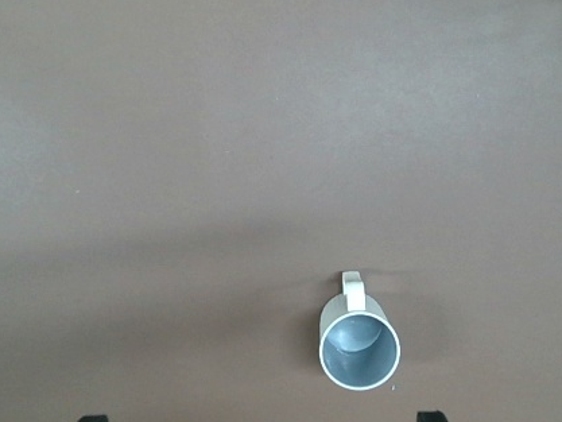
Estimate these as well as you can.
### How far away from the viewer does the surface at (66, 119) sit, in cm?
60.3 cm

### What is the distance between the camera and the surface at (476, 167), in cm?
58.0 cm

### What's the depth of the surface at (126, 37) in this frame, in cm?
58.9 cm

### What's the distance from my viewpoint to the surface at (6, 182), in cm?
61.5 cm

